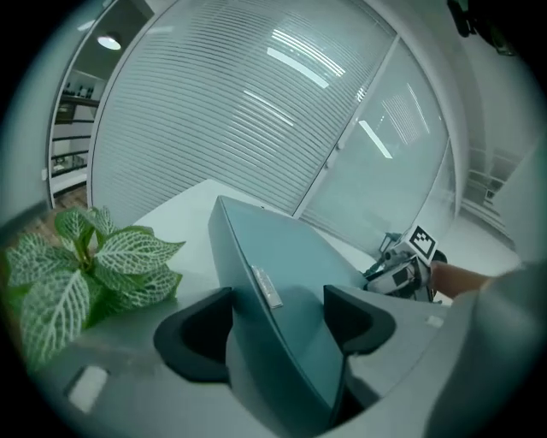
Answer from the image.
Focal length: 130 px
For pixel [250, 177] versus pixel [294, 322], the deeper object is pixel [250, 177].
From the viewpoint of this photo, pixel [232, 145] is 0.427 meters away.
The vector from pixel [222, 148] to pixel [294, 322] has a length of 0.530 meters.
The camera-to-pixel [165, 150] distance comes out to 0.370 meters.
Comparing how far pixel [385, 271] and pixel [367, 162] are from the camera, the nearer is pixel [385, 271].
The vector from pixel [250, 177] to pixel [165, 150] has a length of 0.362 meters.
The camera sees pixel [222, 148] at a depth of 0.424 meters.
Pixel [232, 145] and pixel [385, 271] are 0.587 meters apart.
